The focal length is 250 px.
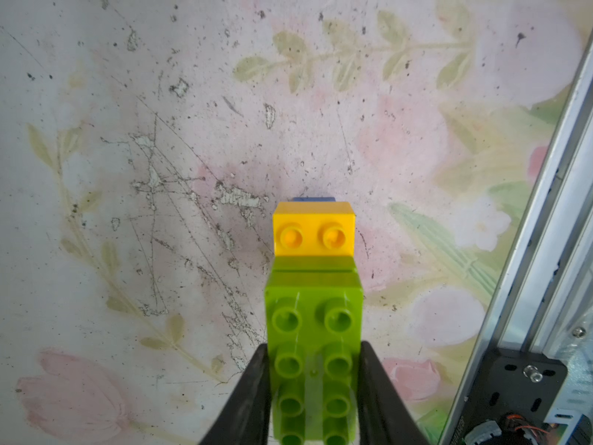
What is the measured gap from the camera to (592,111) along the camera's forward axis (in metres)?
0.158

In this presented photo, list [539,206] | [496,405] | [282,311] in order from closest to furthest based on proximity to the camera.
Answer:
1. [282,311]
2. [539,206]
3. [496,405]

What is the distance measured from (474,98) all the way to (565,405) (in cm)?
26.1

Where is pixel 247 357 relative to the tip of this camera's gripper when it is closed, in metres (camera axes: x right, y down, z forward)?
(-0.052, 0.069, 0.142)

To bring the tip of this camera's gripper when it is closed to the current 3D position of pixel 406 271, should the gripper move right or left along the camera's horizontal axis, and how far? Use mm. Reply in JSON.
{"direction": "right", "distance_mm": 85}

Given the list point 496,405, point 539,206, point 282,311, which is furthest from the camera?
point 496,405

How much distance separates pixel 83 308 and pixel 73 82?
172 millimetres

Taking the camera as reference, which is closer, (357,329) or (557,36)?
(357,329)

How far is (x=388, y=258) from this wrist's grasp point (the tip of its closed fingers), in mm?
127

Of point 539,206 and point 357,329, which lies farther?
point 539,206

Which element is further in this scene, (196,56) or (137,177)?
(137,177)

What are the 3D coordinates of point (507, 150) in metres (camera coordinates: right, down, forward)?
(0.154, -0.050, 0.170)

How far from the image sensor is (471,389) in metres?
0.232

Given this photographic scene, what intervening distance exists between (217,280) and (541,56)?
0.922 ft

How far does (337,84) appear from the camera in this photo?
16.7 cm

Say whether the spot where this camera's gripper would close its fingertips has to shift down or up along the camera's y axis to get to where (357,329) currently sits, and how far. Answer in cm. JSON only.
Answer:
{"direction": "up", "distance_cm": 1.7}

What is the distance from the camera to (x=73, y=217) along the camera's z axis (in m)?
0.209

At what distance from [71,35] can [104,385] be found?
10.96 inches

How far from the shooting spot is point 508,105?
162 millimetres

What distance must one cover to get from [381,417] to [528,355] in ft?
0.819

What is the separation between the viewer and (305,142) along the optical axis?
0.589 ft

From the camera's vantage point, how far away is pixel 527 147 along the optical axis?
16.9 centimetres

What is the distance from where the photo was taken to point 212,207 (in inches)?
7.81

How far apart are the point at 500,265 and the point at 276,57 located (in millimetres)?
230

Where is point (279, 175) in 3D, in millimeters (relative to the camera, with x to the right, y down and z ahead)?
(-12, -33, 188)

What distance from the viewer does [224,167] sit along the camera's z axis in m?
0.189

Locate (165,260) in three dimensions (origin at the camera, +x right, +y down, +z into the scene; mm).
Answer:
(-107, 29, 214)
